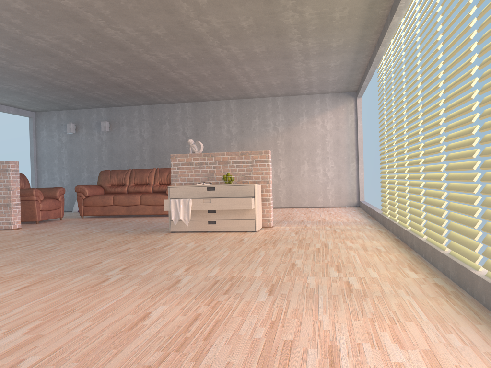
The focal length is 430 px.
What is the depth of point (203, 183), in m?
5.630
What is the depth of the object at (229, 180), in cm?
565.3
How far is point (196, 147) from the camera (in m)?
5.986
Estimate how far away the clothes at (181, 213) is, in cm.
532.0
